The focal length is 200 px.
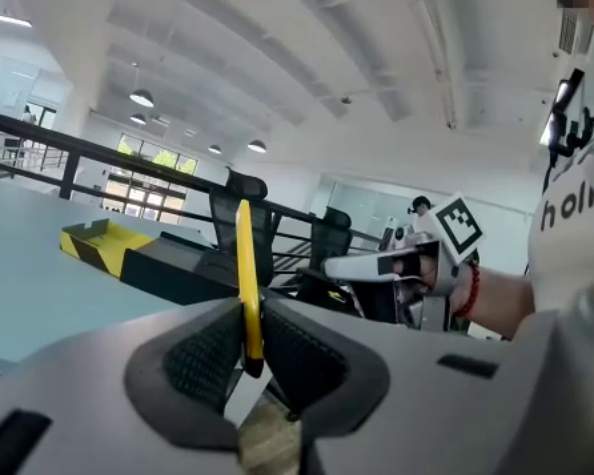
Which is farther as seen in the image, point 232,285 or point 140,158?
point 140,158

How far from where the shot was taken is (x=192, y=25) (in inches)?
76.40

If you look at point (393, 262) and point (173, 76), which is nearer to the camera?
point (393, 262)

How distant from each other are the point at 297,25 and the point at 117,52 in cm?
394.1

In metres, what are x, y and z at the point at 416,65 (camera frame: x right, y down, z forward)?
(2.018, -2.518, 2.337)

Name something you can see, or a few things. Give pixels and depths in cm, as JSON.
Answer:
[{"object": "utility knife", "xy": [248, 268], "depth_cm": 11.6}]

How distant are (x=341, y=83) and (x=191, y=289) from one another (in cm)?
432.0

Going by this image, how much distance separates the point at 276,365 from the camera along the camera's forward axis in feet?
0.319

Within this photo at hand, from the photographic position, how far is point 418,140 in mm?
3873

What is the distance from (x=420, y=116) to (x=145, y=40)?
5840mm

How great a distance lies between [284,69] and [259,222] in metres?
3.424

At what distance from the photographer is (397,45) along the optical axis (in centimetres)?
208.4

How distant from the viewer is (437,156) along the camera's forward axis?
12.397ft

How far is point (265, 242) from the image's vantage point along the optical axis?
125.1 centimetres

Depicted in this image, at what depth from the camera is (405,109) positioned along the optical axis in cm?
352.2

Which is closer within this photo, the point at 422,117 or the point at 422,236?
the point at 422,236

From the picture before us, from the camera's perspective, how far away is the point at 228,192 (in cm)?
101.1

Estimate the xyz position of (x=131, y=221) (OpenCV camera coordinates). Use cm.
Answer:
(-66.4, -4.5, 64.1)
